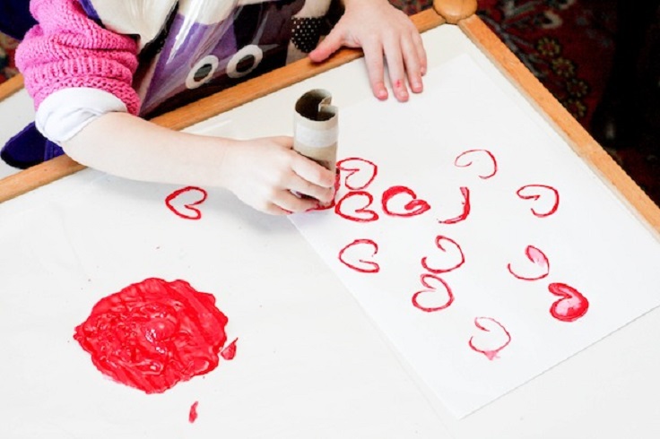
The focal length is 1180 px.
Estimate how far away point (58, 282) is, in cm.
108.5
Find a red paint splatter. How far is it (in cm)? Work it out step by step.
Position in the image: (154, 335)
Edge pixels: (75, 339), (224, 328)
Size in the image = √((224 - 75)² + (339 - 328)²) = 149 px
Physical size ≈ 13.4 cm
Depth = focal length · physical size / size in the image = 1180 · 13.4 / 149 = 106.1 cm
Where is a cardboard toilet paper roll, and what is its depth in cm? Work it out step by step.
Position in the image: (316, 128)
Edge pixels: (312, 90), (321, 165)
Size in the image = √((321 - 312)² + (165 - 90)²) = 76 px
Physical size ≈ 6.8 cm
Depth = focal length · physical size / size in the image = 1180 · 6.8 / 76 = 105.6 cm
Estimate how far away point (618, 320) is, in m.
1.065
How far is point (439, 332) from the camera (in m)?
1.060
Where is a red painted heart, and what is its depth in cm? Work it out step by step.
Position in the image: (403, 202)
Edge pixels: (382, 198), (429, 208)
Size in the image = √((429 - 382)² + (208 - 198)²) = 48 px
Physical size ≈ 4.7 cm
Depth = focal length · physical size / size in the image = 1180 · 4.7 / 48 = 115.5 cm
